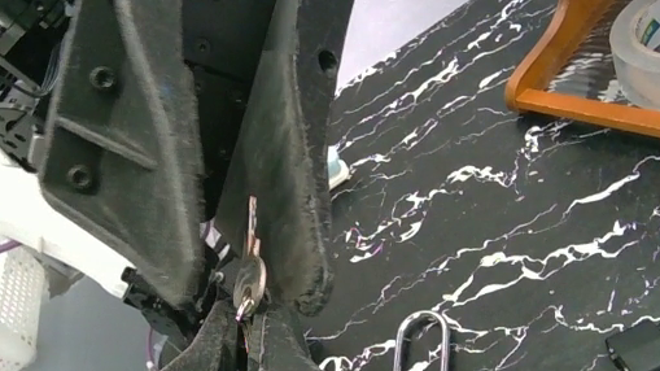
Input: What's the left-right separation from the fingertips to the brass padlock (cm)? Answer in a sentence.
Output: The sideways correction needed to align the end effector with the brass padlock is 13.1 centimeters to the right.
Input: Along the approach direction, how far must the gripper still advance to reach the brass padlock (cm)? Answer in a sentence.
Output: To be level with the brass padlock, the gripper must still advance 17.7 centimeters.
